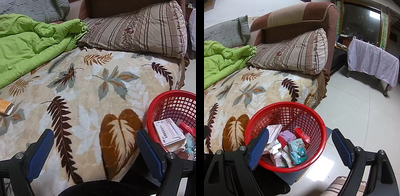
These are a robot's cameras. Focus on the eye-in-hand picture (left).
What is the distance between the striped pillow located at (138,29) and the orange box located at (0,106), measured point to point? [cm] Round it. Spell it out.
sixty-five centimetres

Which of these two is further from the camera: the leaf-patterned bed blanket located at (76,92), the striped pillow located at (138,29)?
the striped pillow

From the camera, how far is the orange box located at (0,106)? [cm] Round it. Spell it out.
thirty-one centimetres

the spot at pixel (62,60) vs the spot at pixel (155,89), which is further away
the spot at pixel (62,60)

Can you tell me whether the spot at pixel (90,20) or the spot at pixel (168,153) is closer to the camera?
the spot at pixel (168,153)

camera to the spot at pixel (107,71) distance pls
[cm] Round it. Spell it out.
forty-one centimetres

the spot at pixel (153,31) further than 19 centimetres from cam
yes

